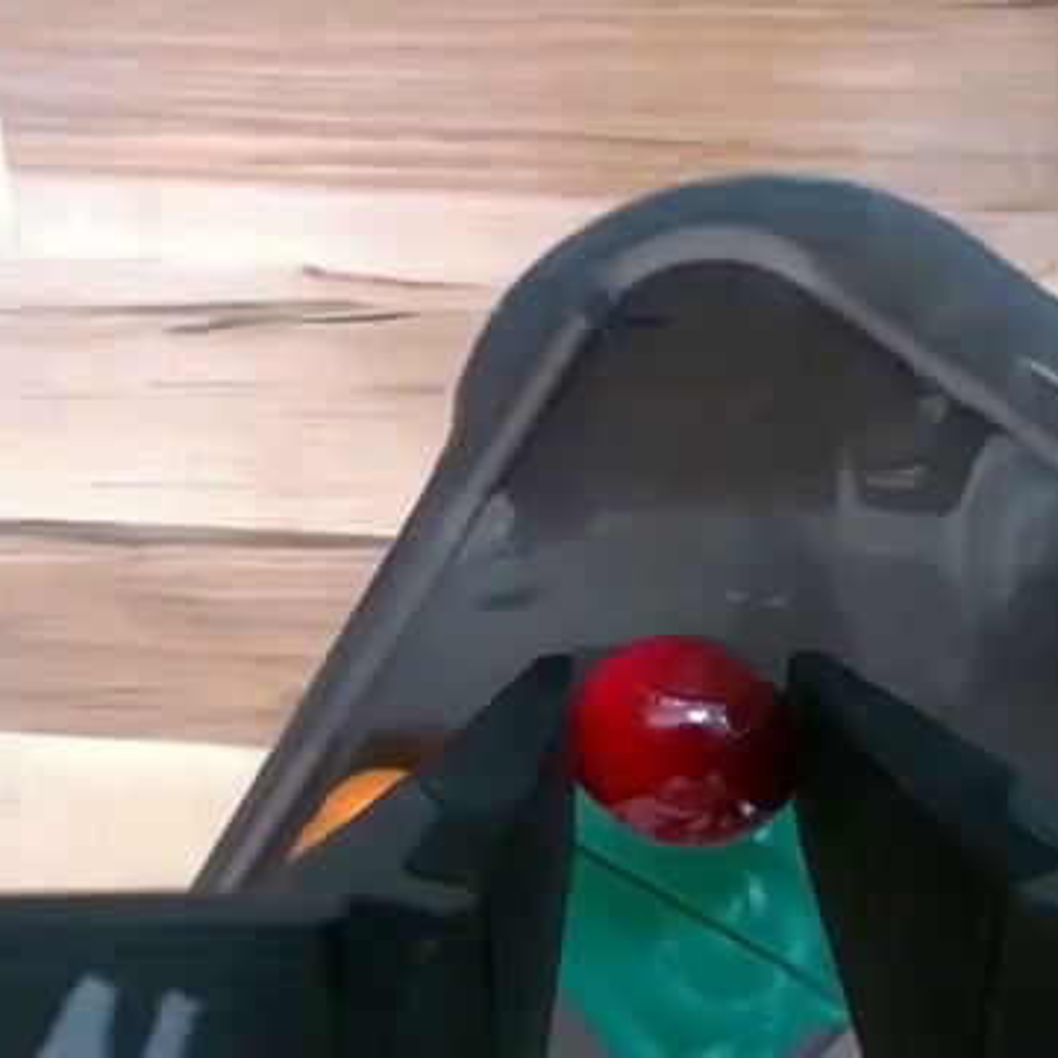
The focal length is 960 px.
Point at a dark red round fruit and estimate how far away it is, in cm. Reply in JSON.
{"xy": [680, 718], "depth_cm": 9.4}
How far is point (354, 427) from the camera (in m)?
0.156
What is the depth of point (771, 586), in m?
0.161
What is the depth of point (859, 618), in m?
0.162
